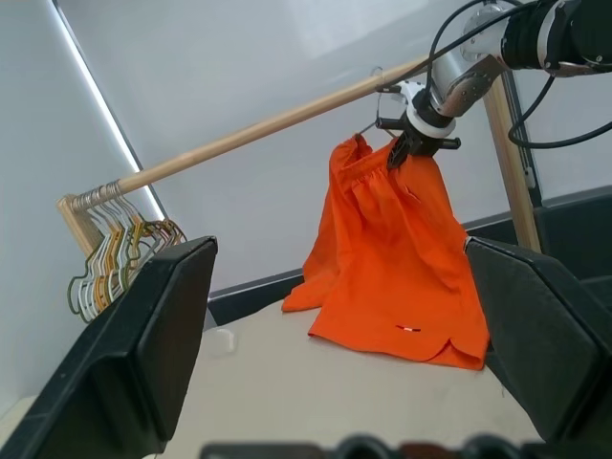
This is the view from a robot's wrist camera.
1. Report the depth value at the spot at pixel [444, 245].
Measured from the camera, the spot at pixel [444, 245] is 52.6 centimeters away.
2. quick check: the spot at pixel [398, 394] or the shorts at [392, 259] closer to cam?
Looking at the spot at pixel [398, 394] and the shorts at [392, 259], the camera sits closer to the spot at pixel [398, 394].
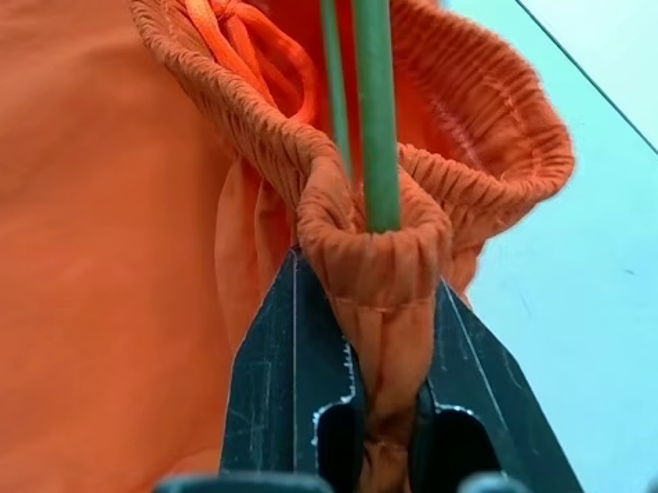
3. Report the depth value at the waistband at [375, 246].
Measured from the camera, the waistband at [375, 246] is 6.1 centimeters away.
4. quick check: the spot at pixel [163, 231] or the spot at pixel [520, 417] closer to cam?
Looking at the spot at pixel [163, 231] and the spot at pixel [520, 417], the camera sits closer to the spot at pixel [520, 417].
